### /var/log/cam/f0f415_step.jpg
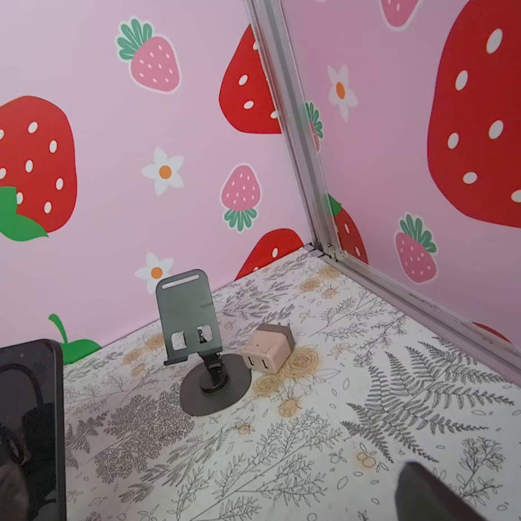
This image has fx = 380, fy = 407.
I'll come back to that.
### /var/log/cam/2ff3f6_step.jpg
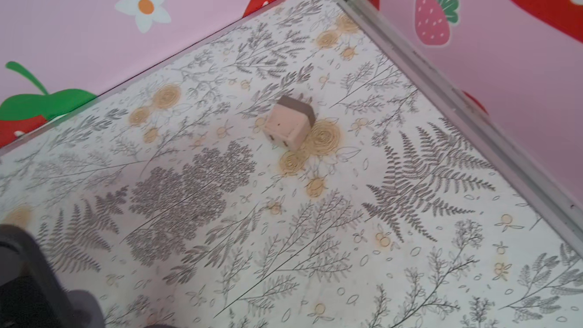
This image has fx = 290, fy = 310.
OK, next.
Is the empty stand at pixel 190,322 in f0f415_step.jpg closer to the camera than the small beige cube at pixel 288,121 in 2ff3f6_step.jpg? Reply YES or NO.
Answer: NO
